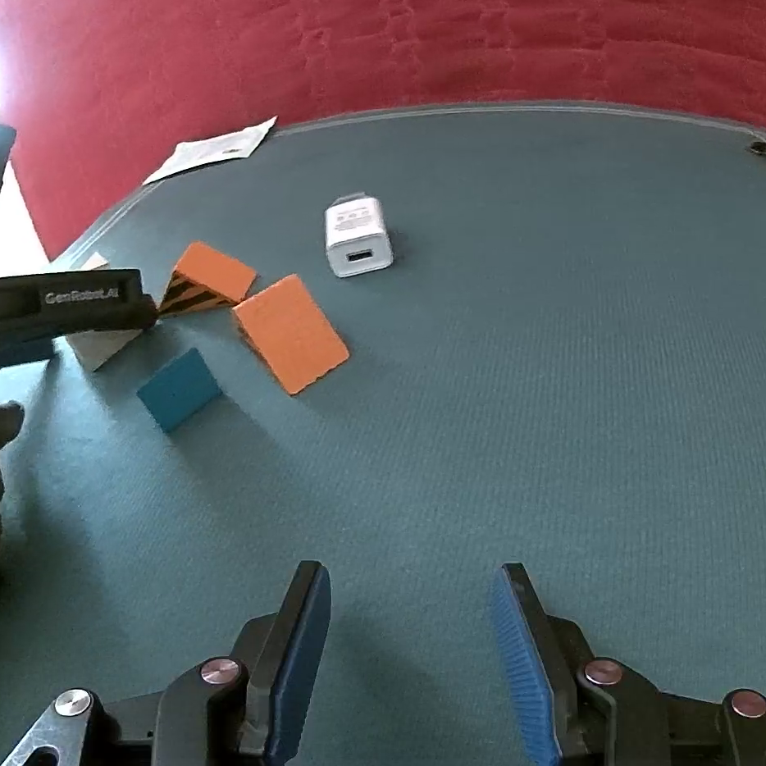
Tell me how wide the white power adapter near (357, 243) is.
2.8 centimeters
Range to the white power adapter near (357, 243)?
22.0 centimeters
